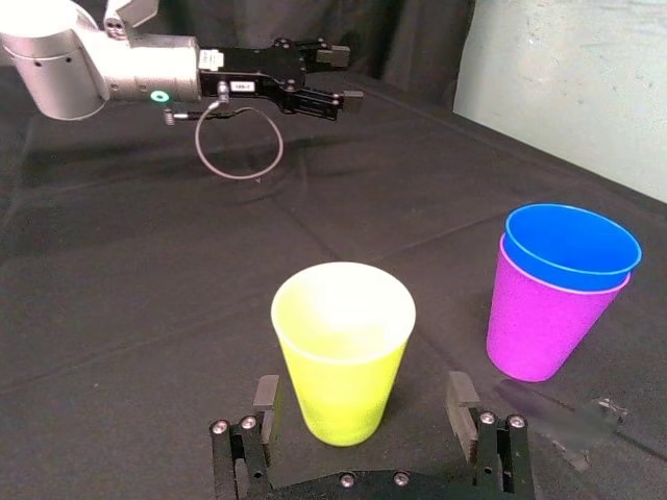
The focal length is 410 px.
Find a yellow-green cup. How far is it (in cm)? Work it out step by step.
Location: (341, 315)
Edges: (305, 422), (360, 263)
Size in the image = √((360 - 305)² + (422 - 263)²) = 168 px
Actual size ≈ 8.8 cm
Depth = focal length × actual size / size in the image = 410 × 8.8 / 168 = 21.5 cm
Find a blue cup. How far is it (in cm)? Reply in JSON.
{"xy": [568, 247], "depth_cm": 24.1}
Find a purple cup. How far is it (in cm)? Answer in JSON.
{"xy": [540, 320], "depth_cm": 21.1}
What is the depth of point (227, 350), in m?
0.268
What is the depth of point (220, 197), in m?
0.430
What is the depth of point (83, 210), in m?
0.408
